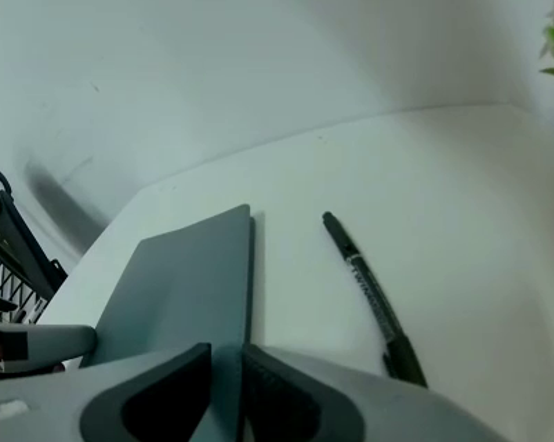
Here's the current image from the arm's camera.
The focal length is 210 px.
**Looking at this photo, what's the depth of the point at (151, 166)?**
~44 cm

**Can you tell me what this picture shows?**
A gripper reaches toward a flat grey-green object on a white surface, with a black pen or marker lying to its right and a pale wall behind.

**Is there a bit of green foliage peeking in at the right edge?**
Yes, near the top right

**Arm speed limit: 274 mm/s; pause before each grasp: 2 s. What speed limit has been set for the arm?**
274 mm/s

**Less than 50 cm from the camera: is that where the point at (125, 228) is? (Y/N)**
Y

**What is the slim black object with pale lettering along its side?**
A pen or marker

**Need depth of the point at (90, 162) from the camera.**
~44 cm

